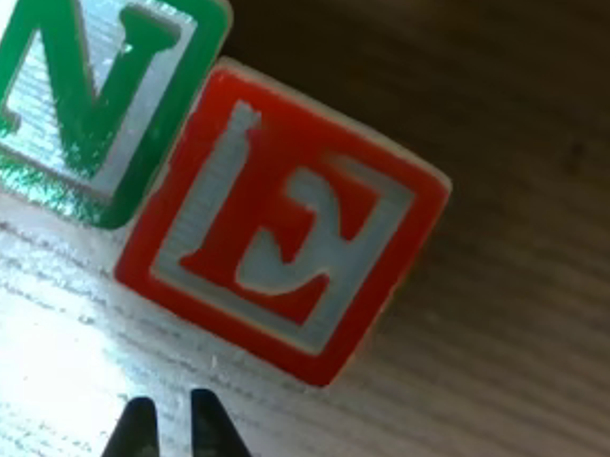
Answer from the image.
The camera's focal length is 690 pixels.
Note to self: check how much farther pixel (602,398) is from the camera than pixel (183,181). 47 mm
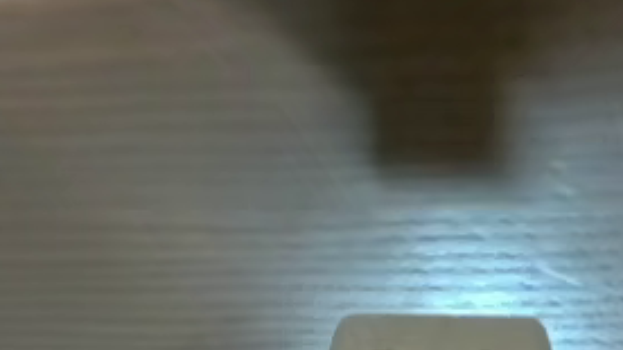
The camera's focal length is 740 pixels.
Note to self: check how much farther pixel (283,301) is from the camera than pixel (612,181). 23 mm
